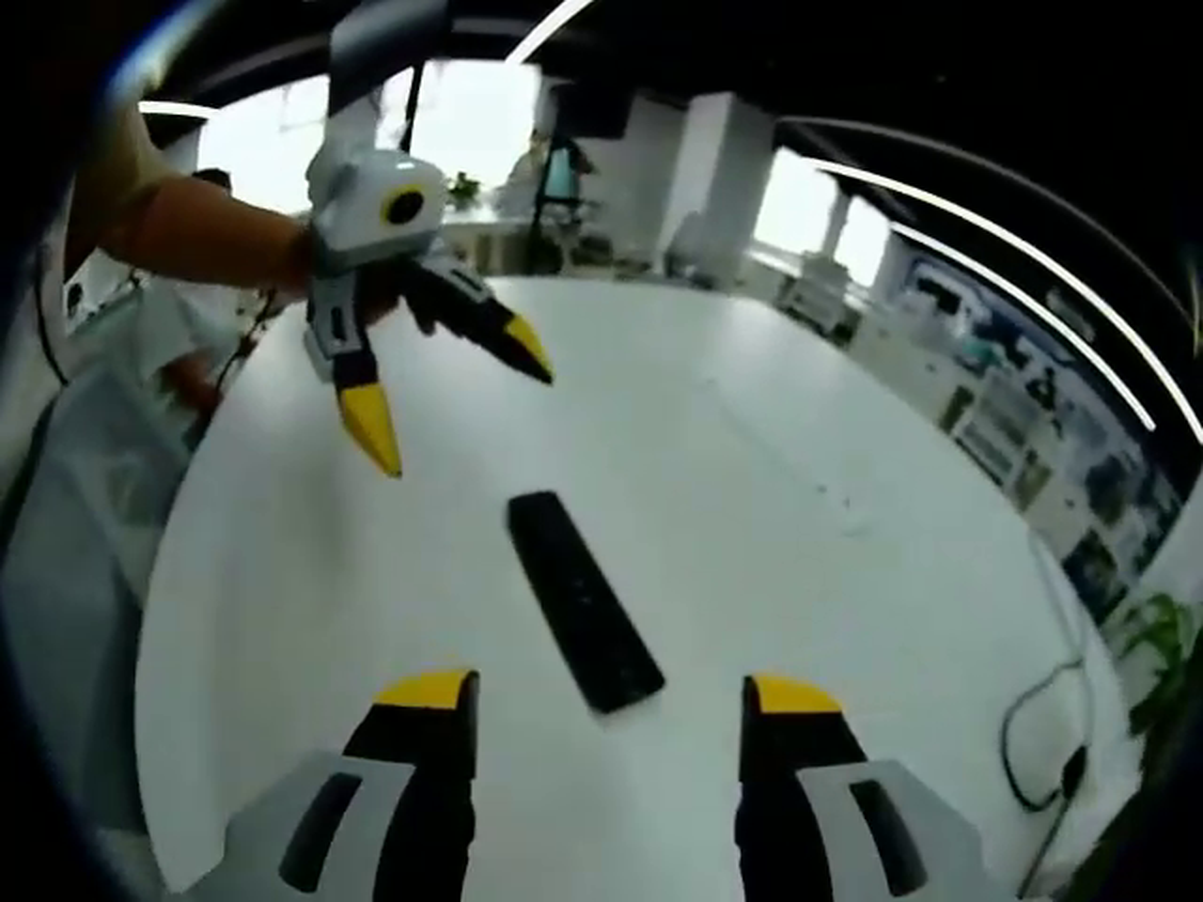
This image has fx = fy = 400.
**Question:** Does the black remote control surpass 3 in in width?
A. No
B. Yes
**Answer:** A

